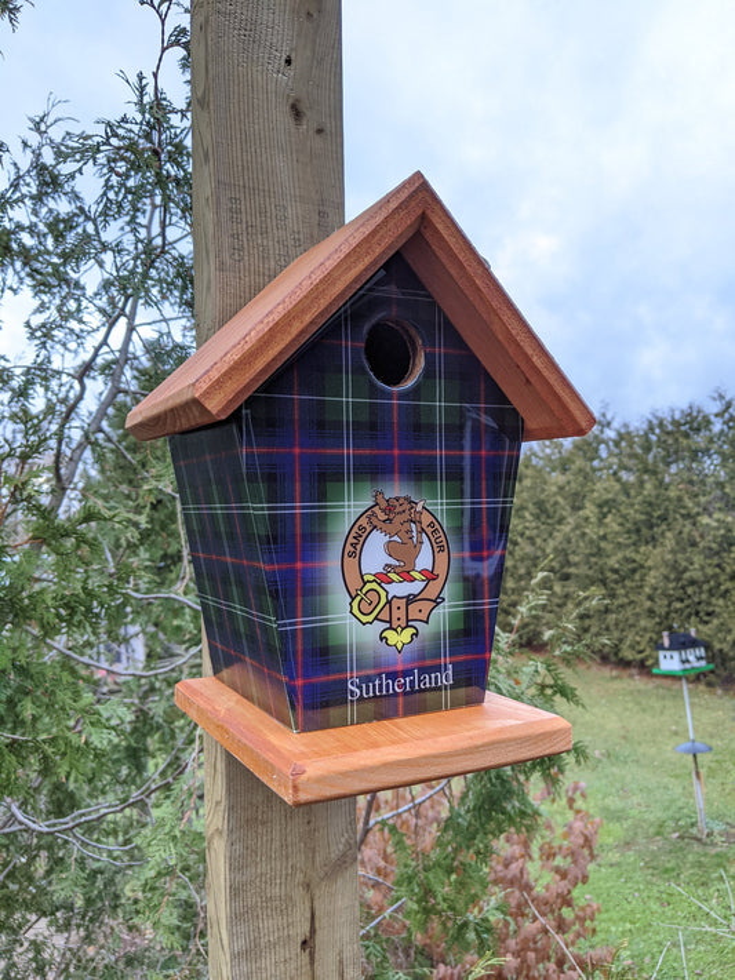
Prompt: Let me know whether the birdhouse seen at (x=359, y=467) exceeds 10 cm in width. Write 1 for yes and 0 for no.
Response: 1

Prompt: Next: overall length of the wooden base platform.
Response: 18.4 cm

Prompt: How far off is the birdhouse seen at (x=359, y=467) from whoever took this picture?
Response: 53.9 cm

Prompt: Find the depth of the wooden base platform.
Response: 50.8 cm

